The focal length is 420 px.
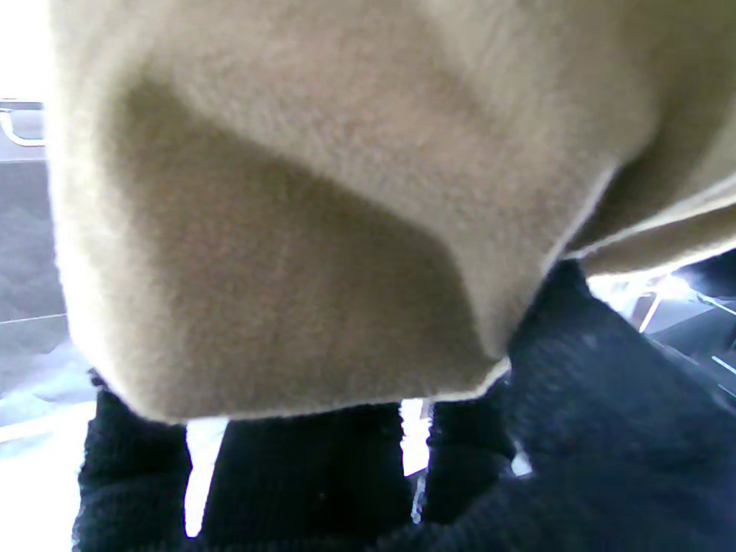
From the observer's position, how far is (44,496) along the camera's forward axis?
0.551 m

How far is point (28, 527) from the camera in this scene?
558 millimetres

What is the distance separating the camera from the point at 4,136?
0.387 meters

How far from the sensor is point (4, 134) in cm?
38.7

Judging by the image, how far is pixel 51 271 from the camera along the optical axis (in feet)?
1.465

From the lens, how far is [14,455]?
0.508 m

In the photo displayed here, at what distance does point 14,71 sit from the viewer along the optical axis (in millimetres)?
375

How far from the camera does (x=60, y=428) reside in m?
0.522

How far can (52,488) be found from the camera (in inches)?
21.77
